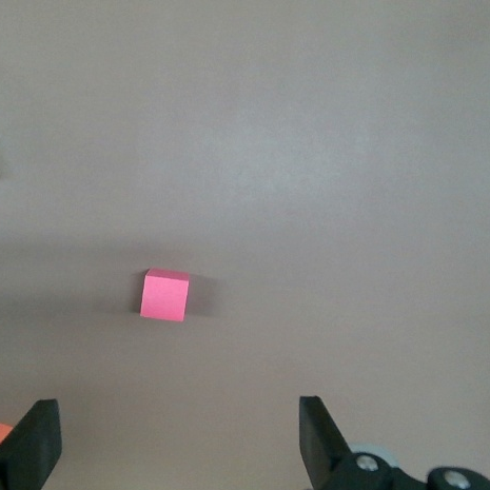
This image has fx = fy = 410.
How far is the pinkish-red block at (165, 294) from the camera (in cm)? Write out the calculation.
Actual size ≈ 5.8 cm
Edges: (144, 292), (185, 297)
Apparent size = √((185 - 144)² + (297 - 292)²) = 41 px
Distance = focal length × actual size / apparent size = 410 × 5.8 / 41 = 58.0 cm
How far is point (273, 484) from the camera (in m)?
0.68
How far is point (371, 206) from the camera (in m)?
0.61
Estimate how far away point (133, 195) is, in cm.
60.6
